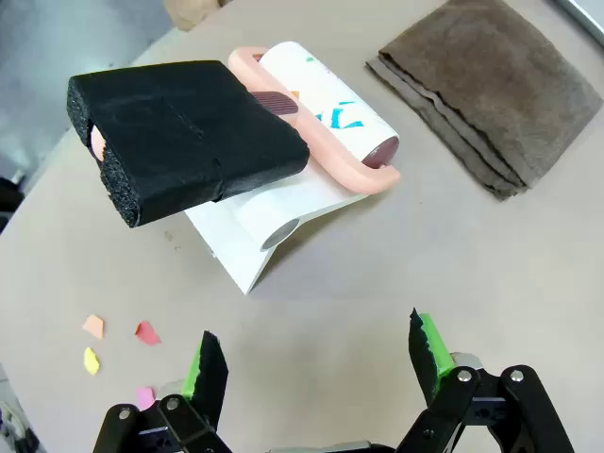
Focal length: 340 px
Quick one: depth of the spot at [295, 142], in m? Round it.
0.15 meters

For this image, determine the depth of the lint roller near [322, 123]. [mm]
183 millimeters

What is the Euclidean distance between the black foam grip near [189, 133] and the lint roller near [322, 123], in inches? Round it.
3 inches

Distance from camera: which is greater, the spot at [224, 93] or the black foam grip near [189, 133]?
The spot at [224, 93]

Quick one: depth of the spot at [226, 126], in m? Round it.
0.13 meters

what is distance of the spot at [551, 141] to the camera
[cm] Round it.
22 centimeters

